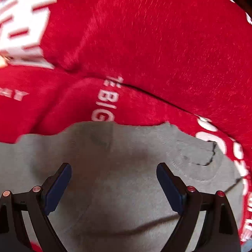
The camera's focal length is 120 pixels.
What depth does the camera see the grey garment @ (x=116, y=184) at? 121 mm
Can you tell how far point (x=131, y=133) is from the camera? 163 mm
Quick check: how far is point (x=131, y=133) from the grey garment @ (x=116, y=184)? 70 mm
